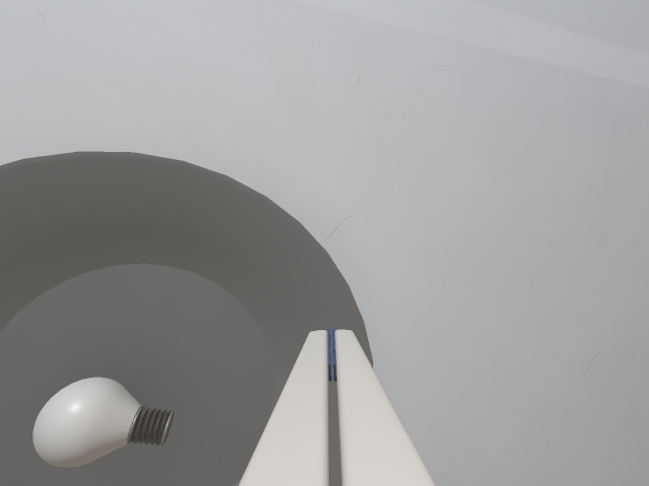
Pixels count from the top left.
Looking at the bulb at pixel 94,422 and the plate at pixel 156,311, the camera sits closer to the bulb.
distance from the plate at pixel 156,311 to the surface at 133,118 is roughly 97 mm
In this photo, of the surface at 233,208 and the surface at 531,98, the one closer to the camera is the surface at 233,208.
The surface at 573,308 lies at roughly 214 mm from the camera.
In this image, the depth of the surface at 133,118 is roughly 152 mm.
